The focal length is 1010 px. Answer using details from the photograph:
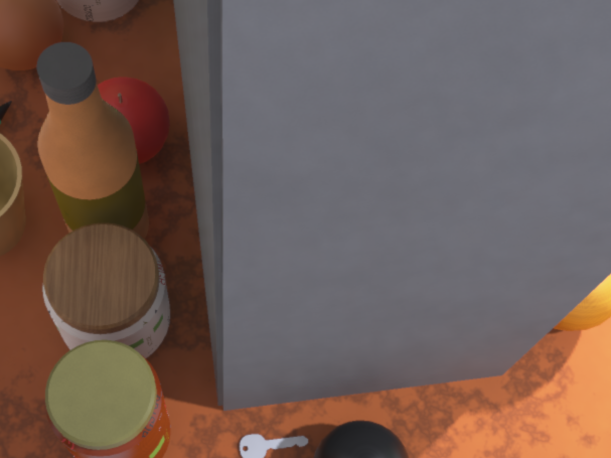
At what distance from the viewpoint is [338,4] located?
0.27 meters

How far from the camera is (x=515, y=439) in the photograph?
28.97 inches

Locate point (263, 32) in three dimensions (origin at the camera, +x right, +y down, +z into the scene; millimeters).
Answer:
(-11, -53, 275)

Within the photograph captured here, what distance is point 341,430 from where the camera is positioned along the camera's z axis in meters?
0.68

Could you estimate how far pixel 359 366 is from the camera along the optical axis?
0.66 m

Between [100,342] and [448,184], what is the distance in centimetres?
28.8

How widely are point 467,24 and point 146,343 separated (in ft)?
1.53

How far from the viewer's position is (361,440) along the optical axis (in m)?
0.66

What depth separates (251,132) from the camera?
0.33 meters

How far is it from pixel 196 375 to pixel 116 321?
0.11 meters

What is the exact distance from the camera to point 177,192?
0.79 m

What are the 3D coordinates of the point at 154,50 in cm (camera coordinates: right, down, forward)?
(-12.4, -14.6, 83.4)

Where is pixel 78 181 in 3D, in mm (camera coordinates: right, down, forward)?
(-142, -29, 634)

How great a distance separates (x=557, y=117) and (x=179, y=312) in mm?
454

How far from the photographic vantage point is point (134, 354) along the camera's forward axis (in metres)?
0.60

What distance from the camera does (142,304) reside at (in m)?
0.65
